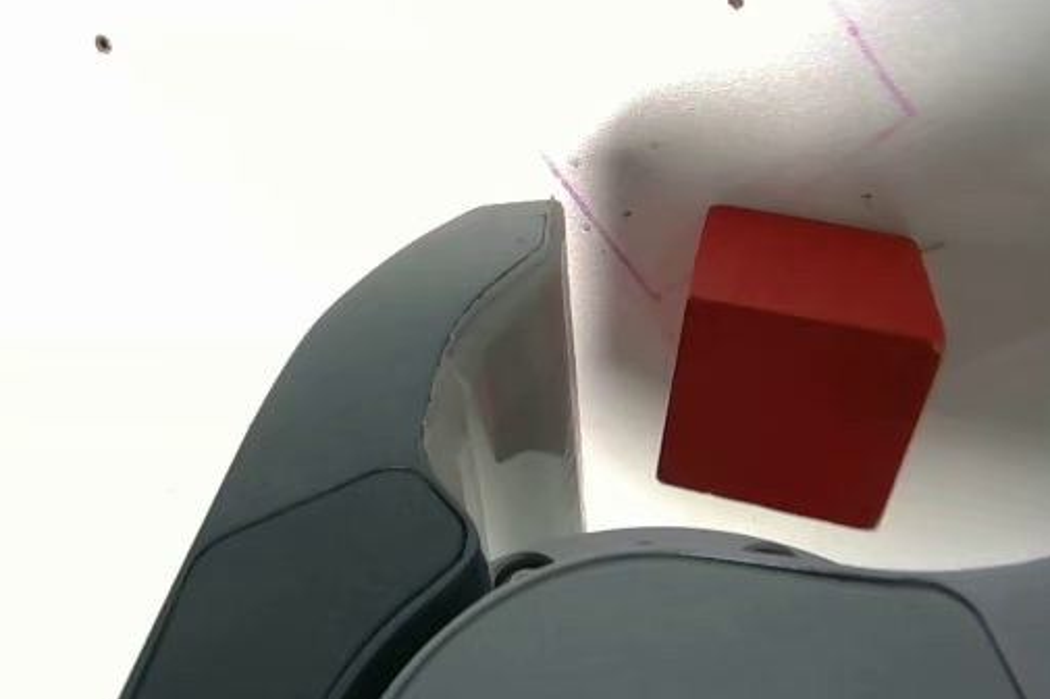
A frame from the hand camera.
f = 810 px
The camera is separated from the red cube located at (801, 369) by 131 millimetres.
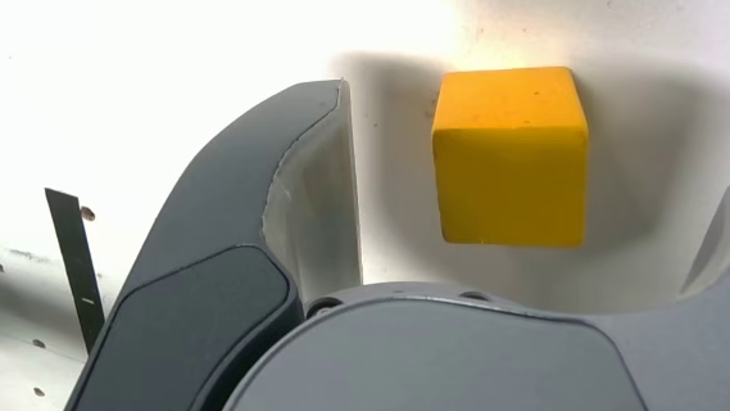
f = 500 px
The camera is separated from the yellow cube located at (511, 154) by 132 millimetres.
